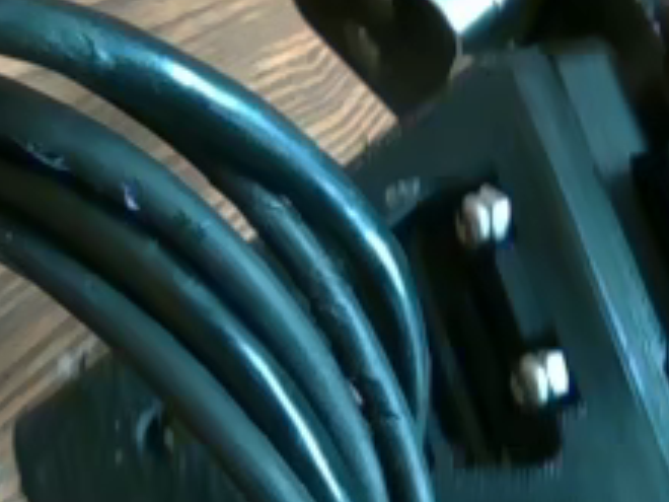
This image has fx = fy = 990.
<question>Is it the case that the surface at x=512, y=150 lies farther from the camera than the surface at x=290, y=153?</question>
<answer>yep</answer>
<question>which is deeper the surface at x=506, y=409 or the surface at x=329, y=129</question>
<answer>the surface at x=329, y=129</answer>
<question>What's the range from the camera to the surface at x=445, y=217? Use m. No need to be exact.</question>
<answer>0.12 metres</answer>
